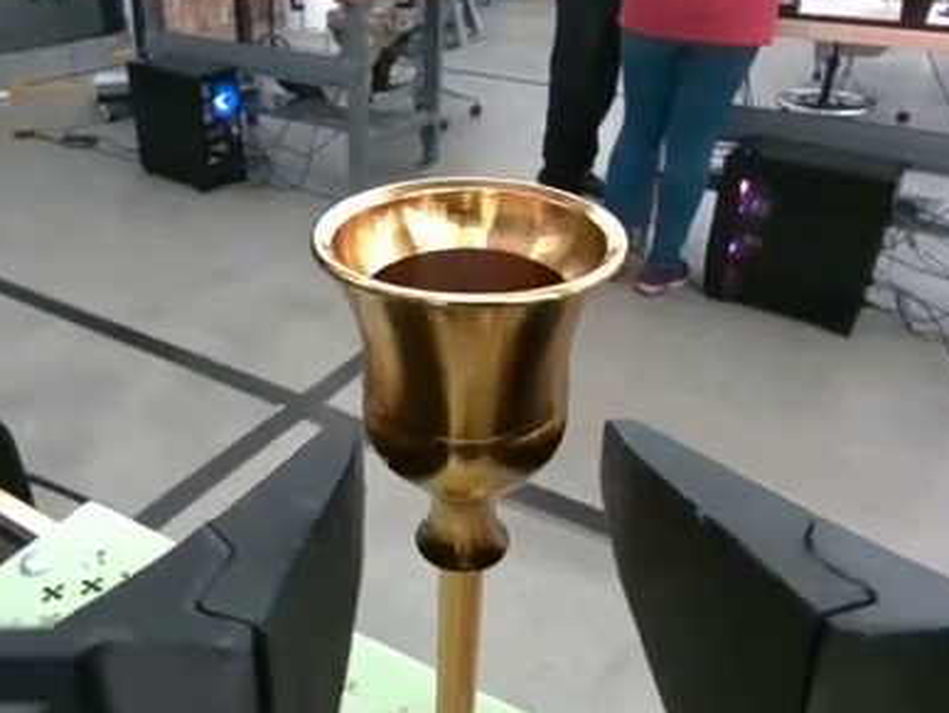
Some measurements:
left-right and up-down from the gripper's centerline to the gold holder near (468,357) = left 0.6 cm and up 2.5 cm
